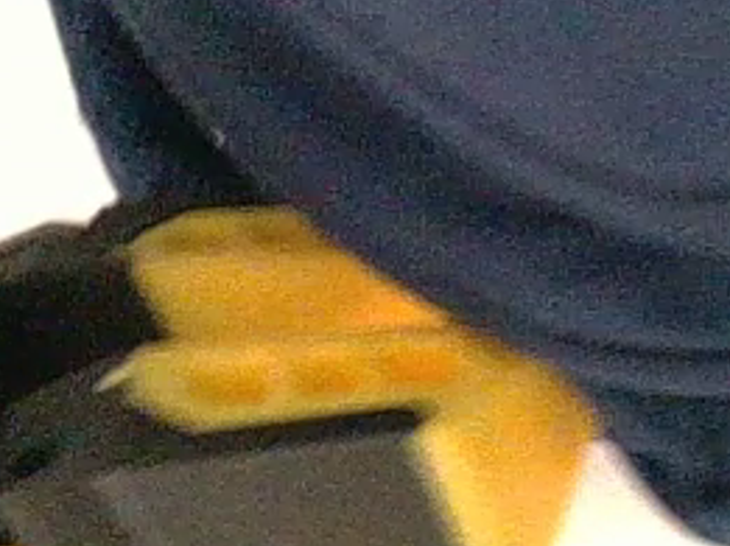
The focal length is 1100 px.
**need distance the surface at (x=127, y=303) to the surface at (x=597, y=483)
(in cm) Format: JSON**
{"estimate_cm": 10.5}

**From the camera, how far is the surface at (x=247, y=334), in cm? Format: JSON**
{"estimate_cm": 16.8}

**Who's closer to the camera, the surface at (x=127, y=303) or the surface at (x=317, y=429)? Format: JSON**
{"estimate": "surface at (x=317, y=429)"}

